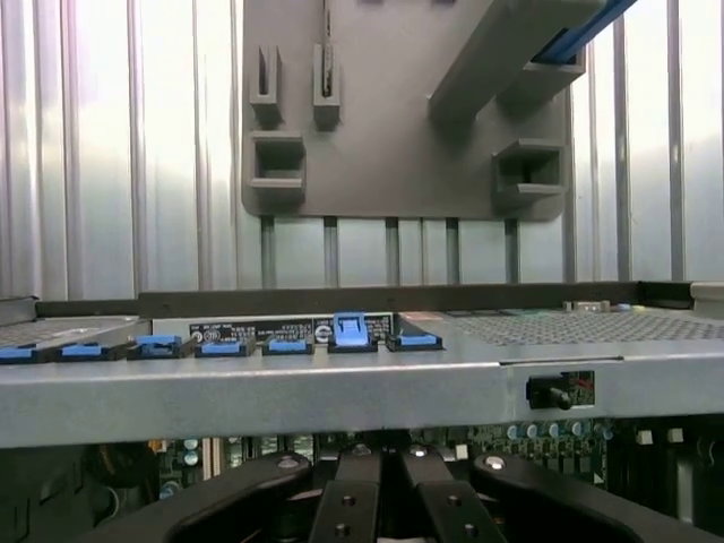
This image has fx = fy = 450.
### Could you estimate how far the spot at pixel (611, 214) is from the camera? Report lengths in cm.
About 30.2 cm.

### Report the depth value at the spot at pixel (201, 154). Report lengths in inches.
About 10.9 in.

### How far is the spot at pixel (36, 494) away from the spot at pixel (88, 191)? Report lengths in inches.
About 7.0 in.

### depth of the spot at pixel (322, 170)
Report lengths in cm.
About 28.0 cm.

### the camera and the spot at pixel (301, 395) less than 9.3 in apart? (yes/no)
Yes.

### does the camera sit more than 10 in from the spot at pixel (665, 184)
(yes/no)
Yes.

